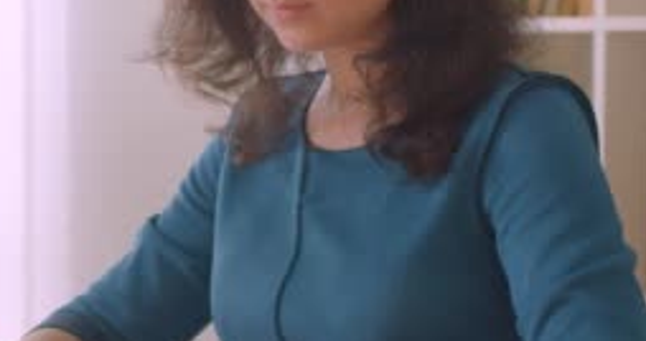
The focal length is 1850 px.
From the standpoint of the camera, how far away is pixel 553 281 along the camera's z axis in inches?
60.8

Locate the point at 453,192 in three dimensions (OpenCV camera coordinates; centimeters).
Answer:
(12, 2, 169)

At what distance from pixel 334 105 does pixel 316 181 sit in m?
0.10

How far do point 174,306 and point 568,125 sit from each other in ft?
1.63

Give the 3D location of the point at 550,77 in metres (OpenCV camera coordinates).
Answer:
(0.21, -0.08, 1.70)

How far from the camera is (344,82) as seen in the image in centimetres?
183

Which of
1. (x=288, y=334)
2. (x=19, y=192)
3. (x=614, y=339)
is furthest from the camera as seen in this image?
(x=19, y=192)

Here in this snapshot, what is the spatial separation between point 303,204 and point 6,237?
1.91 m

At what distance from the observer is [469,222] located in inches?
66.6

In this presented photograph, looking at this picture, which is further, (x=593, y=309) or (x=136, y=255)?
(x=136, y=255)

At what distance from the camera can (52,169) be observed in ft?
12.1

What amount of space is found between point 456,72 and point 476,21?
68mm

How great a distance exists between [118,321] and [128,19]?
196cm

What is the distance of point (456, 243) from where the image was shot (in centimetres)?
169

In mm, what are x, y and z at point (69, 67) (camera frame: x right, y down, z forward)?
(-510, -207, 3708)

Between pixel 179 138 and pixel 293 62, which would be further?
pixel 179 138

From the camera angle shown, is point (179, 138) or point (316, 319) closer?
point (316, 319)

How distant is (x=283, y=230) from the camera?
181cm

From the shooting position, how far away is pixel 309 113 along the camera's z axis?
1894mm

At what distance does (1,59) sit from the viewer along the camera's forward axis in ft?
11.7

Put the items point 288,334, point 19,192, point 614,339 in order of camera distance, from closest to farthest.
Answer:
1. point 614,339
2. point 288,334
3. point 19,192

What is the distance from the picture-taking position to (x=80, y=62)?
373cm

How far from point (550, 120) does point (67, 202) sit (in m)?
2.20
